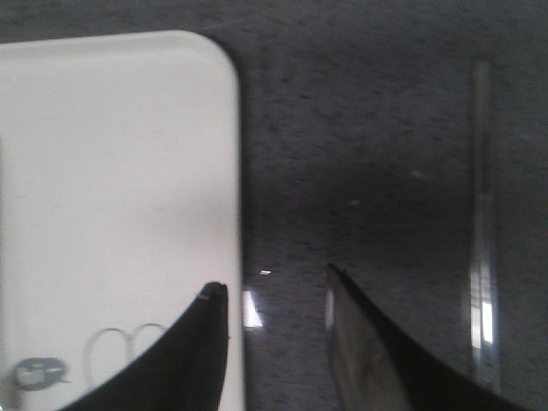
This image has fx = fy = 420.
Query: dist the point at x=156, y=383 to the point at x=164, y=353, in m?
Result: 0.010 m
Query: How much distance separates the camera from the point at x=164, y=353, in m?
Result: 0.079 m
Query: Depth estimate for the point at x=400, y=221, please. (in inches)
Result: 9.2 in
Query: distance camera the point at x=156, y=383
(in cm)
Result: 6.9 cm
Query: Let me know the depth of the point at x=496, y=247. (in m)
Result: 0.234 m
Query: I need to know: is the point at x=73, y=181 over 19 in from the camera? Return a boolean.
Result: False
